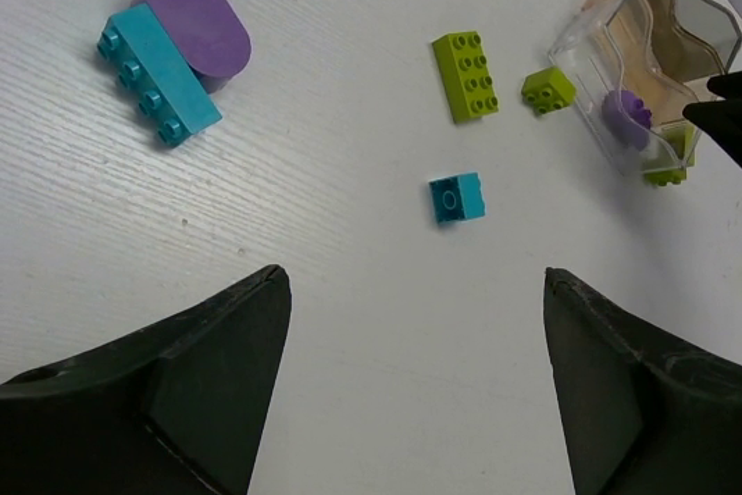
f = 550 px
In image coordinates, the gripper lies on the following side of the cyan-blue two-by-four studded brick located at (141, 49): right.
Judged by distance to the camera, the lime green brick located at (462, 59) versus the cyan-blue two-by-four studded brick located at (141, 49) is farther.
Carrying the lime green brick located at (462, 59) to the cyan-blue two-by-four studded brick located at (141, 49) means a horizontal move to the left in the frame.
